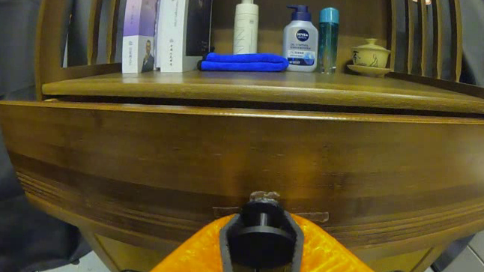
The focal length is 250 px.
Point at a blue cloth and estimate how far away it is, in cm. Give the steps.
Position in the image: (247, 61)
Endpoints: (201, 61), (288, 62)
Size in pixels = √((288 - 201)² + (62 - 61)²) = 87 px
True size ≈ 13.4 cm
Distance from the camera = focal length · true size / size in pixels = 250 · 13.4 / 87 = 38.5 cm
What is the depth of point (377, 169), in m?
0.140
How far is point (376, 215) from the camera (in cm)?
15.0
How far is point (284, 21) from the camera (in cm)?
49.7
